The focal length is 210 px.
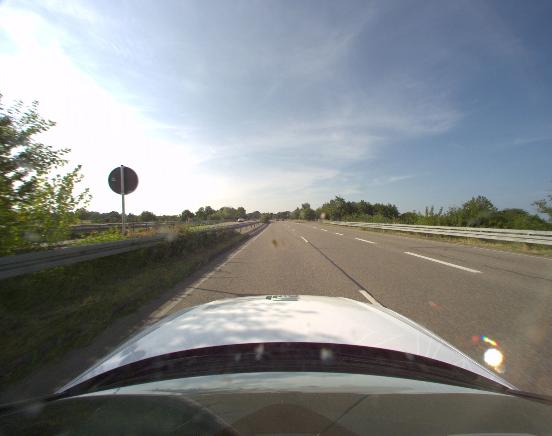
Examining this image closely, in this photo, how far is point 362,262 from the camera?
698 cm

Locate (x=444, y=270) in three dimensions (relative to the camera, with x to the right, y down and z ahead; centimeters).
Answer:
(467, 150, 587)

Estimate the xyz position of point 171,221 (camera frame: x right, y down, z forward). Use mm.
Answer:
(-14981, 683, 28479)

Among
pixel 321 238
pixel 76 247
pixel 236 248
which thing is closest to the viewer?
pixel 76 247

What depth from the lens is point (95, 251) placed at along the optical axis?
4.34 m

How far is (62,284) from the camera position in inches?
143

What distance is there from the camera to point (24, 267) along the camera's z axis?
3.10 meters

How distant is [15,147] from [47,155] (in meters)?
0.34

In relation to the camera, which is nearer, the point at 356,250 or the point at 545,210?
the point at 356,250

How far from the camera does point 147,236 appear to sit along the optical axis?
19.2 ft

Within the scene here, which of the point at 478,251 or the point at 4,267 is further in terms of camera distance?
the point at 478,251

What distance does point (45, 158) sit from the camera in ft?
9.57

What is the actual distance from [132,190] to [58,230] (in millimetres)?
2333

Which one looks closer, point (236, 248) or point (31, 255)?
point (31, 255)

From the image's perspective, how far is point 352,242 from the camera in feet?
41.0

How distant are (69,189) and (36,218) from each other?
0.85 meters

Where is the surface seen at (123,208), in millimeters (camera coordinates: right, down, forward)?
(-4168, -215, 5493)

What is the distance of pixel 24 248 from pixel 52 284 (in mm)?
737

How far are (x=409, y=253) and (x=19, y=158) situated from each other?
1061 cm

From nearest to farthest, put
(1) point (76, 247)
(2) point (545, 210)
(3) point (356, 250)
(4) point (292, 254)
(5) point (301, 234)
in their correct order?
(1) point (76, 247)
(4) point (292, 254)
(3) point (356, 250)
(5) point (301, 234)
(2) point (545, 210)

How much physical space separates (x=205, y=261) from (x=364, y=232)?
58.1 ft

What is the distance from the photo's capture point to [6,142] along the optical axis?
2.56 meters

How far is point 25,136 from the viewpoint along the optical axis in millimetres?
2900
